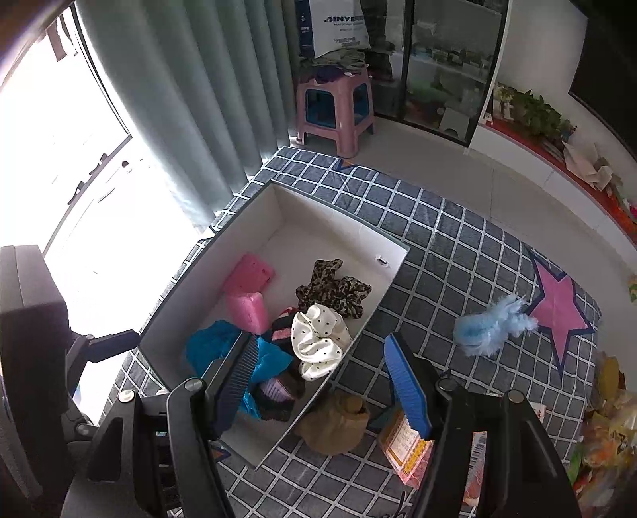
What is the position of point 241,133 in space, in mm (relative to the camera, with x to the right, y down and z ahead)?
(-355, -610, 919)

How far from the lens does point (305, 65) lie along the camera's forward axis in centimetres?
86.0

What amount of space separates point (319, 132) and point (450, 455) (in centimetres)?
138.6

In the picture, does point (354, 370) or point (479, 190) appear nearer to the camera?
point (354, 370)

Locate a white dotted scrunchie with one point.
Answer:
(318, 339)

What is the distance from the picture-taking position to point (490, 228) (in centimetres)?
34.4

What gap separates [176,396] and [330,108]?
1449 millimetres

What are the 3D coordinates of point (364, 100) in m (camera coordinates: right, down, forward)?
(0.232, -0.941, 1.096)

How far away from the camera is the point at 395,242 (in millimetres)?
255

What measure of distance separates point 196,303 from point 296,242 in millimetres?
171

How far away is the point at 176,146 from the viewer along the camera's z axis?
66.5 cm

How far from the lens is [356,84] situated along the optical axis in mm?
920

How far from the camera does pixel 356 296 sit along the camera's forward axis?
29.9cm

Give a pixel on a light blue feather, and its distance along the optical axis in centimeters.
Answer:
(491,325), 24.1 centimeters

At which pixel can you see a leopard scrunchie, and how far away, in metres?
(332, 288), 0.318 metres

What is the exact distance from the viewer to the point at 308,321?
0.803ft

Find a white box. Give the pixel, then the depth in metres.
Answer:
(278, 207), 0.353 metres

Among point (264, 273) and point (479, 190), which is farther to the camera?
point (479, 190)

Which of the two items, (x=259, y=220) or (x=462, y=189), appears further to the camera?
(x=462, y=189)

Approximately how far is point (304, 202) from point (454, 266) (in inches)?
9.41

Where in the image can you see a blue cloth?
(210, 344)

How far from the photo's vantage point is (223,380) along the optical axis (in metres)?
0.08

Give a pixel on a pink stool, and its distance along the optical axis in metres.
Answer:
(337, 109), 0.995 metres
